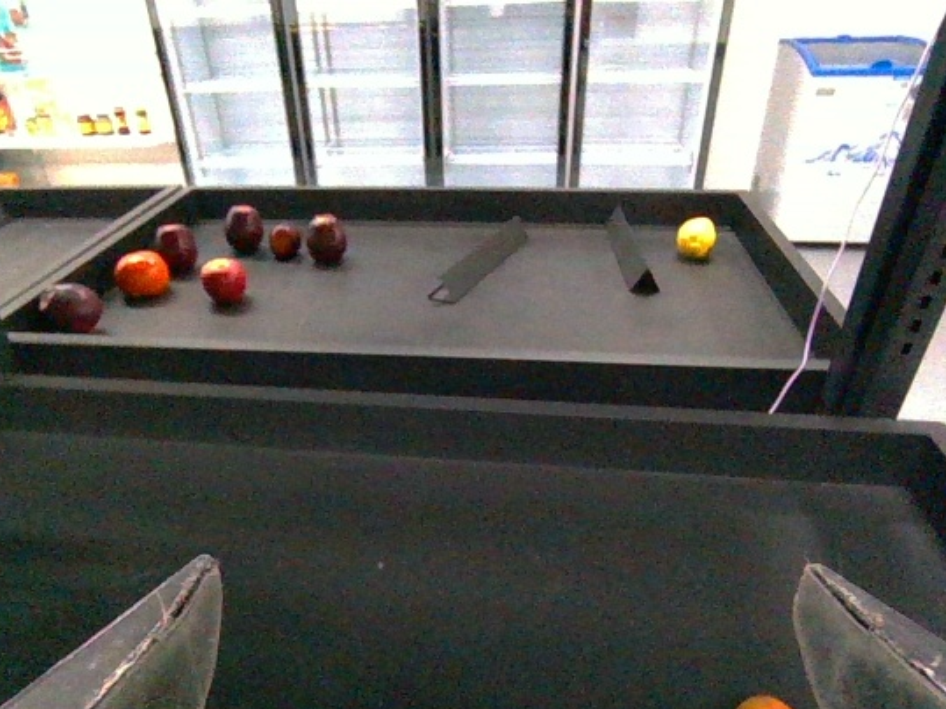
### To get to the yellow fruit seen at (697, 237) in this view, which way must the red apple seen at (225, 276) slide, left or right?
Right.

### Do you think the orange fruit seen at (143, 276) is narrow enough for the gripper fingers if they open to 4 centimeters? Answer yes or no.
No.

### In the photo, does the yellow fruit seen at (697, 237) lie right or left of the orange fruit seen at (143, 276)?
Right.

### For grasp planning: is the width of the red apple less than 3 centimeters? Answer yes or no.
No.

